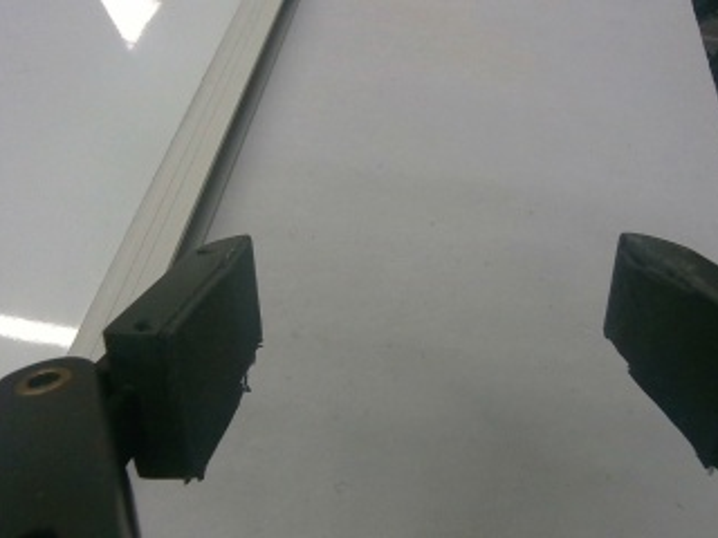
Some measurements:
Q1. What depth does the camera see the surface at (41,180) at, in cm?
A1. 17.1 centimeters.

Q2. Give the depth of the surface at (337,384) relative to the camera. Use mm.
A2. 132 millimeters or so.

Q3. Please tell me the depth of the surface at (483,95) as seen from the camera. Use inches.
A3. About 7.5 inches from the camera.

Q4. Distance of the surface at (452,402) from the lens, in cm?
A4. 12.8 centimeters.

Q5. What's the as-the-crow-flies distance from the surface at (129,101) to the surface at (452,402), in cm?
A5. Roughly 16.1 centimeters in a straight line.

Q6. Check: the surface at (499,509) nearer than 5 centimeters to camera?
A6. No

